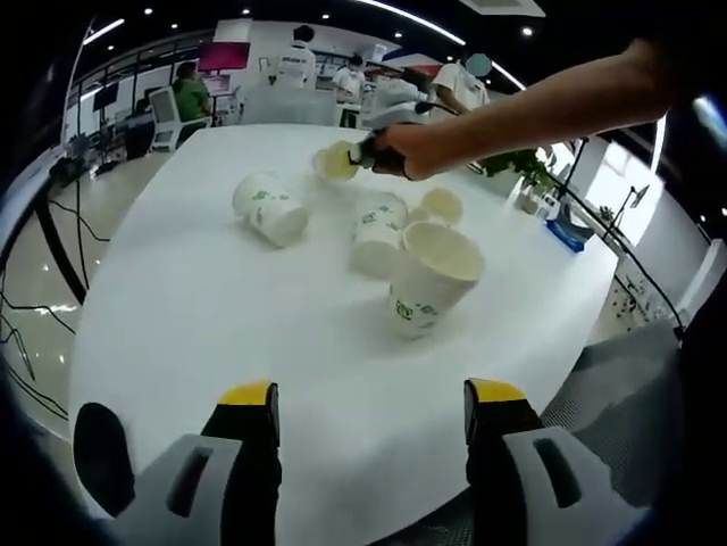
Q1. How much distance separates the camera from the round white table at x=193, y=330 (cm)? Answer in JSON.
A1. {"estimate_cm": 17.5}

Q2. Estimate how far from the lens the surface at x=202, y=410 is. In cm, please. Answer in JSON.
A2. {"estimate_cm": 13.1}

Q3. Check if the surface at x=561, y=253 is closer to camera than the surface at x=417, y=470. Answer in JSON.
A3. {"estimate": false}

Q4. The surface at x=432, y=446 is how far from the camera (cm)? Answer in JSON.
A4. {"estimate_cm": 15.5}

Q5. From the round white table at x=193, y=330, how far is the surface at x=284, y=99 (cm)? Answer in JSON.
A5. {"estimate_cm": 106.1}

Q6. Estimate the distance between the camera and the surface at x=284, y=99. In cm, please. Answer in JSON.
A6. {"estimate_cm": 81.0}

